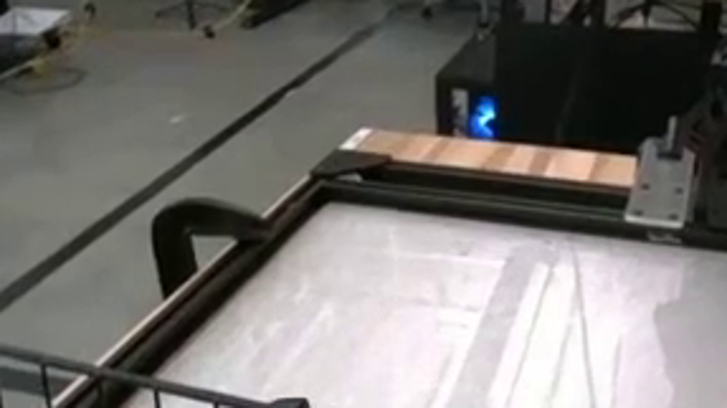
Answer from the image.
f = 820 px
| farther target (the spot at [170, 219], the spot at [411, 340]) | The spot at [170, 219] |
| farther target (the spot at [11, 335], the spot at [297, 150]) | The spot at [297, 150] |
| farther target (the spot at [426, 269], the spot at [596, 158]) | The spot at [596, 158] |
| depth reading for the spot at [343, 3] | 5.03 m |
